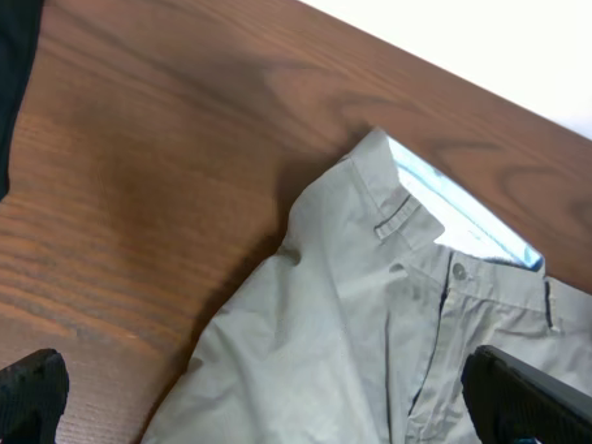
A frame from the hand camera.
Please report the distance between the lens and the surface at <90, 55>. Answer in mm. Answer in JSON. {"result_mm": 325}
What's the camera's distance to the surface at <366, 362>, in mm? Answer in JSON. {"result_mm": 340}
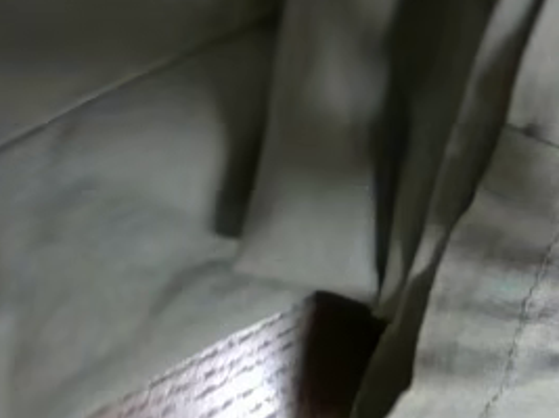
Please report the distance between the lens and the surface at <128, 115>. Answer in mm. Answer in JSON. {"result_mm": 136}
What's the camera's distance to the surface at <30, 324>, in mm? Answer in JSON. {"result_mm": 139}
